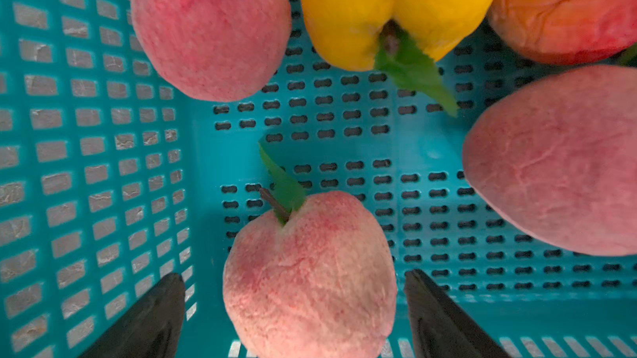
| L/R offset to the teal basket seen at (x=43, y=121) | 9 centimeters left |
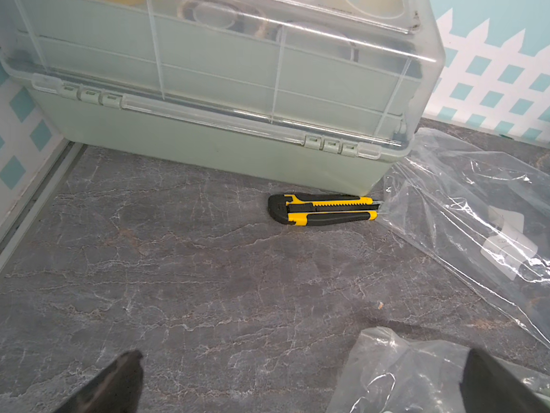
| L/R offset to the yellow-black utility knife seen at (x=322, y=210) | 3 centimeters right |
